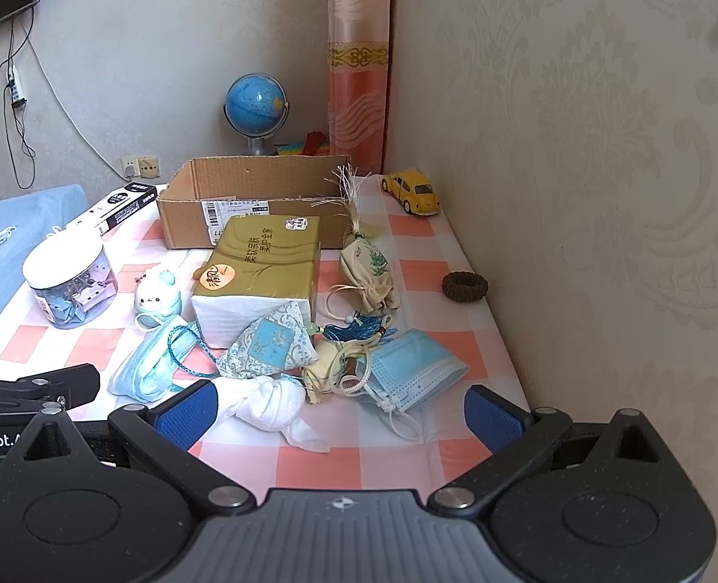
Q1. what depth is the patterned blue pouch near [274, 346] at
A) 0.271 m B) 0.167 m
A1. A

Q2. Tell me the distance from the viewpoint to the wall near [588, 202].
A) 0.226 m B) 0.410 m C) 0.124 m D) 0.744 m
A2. A

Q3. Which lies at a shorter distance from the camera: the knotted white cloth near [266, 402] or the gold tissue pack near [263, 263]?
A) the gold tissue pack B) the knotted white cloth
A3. B

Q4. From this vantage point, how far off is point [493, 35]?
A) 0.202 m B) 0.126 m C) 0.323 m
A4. C

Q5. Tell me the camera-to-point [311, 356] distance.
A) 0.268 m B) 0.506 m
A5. A

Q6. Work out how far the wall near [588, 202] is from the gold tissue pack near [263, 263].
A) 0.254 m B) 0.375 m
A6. A

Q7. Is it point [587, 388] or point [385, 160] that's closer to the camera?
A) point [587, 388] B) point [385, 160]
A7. A

